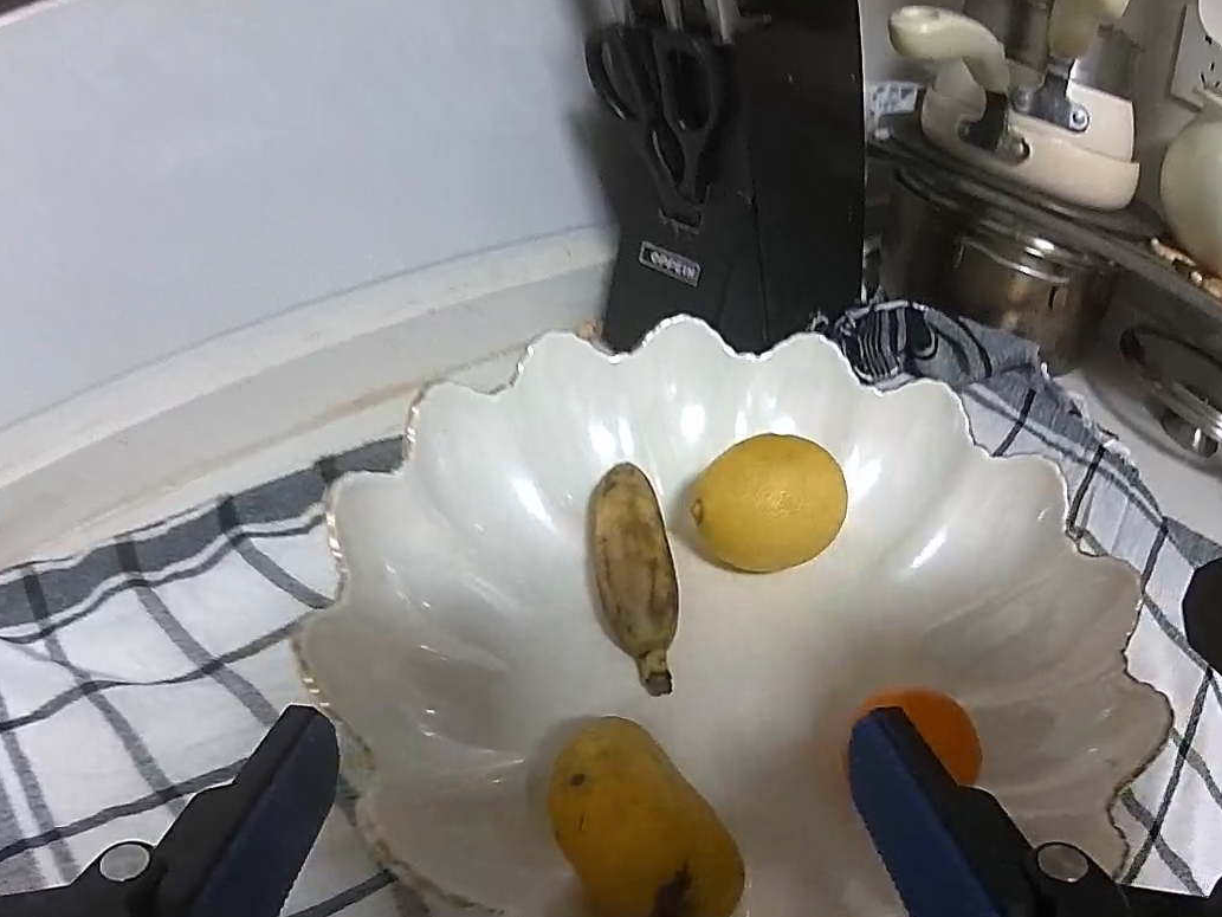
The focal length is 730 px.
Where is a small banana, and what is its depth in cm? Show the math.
Position in the image: (634, 575)
Edges: (593, 588), (675, 573)
Span in pixels = √((675 − 593)² + (588 − 573)²) = 83 px
Real span ≈ 3.1 cm
Distance = focal length × real span ÷ span in pixels = 730 × 3.1 ÷ 83 = 27.3 cm
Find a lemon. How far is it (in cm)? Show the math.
Position in the image: (770, 502)
Edges: (686, 503), (847, 503)
Span in pixels = 847 − 686 = 161 px
Real span ≈ 6.4 cm
Distance = focal length × real span ÷ span in pixels = 730 × 6.4 ÷ 161 = 29.0 cm
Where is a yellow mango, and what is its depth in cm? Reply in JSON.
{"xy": [644, 833], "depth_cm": 17.0}
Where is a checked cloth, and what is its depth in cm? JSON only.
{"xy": [46, 662], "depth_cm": 24.2}
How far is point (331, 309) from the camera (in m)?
0.357
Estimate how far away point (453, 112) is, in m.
0.332
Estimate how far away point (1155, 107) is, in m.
0.406
